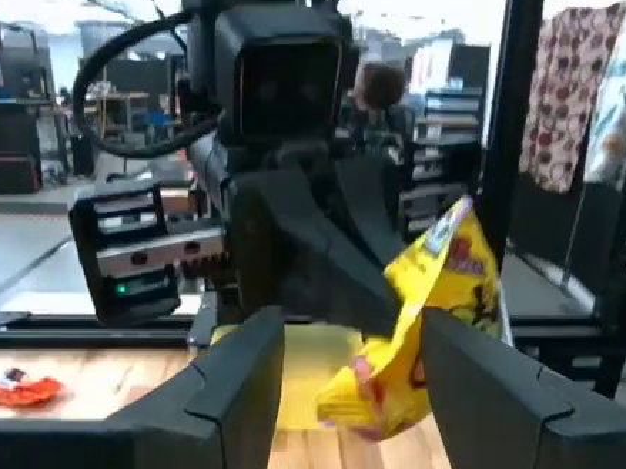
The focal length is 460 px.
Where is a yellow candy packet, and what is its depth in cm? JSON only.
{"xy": [374, 401], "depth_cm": 12.1}
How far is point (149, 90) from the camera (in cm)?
521.1
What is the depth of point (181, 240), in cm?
18.5
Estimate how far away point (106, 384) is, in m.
0.59
